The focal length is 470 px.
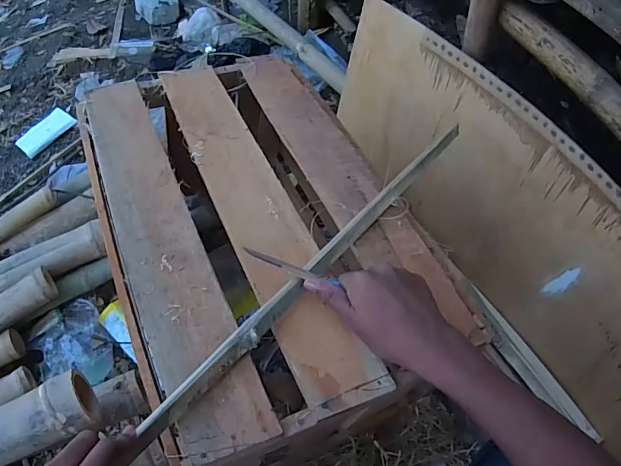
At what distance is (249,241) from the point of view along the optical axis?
0.514 metres

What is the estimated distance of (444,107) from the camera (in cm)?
79.0

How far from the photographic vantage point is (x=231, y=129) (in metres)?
0.635

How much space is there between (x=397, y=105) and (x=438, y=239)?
0.277 m

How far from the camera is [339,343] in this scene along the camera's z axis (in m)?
0.450

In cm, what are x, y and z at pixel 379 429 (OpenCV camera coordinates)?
(11.9, 32.3, 72.1)

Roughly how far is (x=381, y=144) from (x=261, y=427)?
714mm

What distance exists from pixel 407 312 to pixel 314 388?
113 mm

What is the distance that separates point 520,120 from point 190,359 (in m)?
0.590

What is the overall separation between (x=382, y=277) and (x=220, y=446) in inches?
8.20

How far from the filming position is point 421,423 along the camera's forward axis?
2.378 feet

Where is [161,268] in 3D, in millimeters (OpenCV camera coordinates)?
(-155, 35, 467)

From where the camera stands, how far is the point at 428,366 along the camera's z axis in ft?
1.252

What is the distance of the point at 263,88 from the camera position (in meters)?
0.707

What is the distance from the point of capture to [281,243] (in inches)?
20.33

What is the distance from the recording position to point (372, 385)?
0.425 metres

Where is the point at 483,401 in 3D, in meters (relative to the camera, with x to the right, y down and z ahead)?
(0.149, 0.138, 0.357)
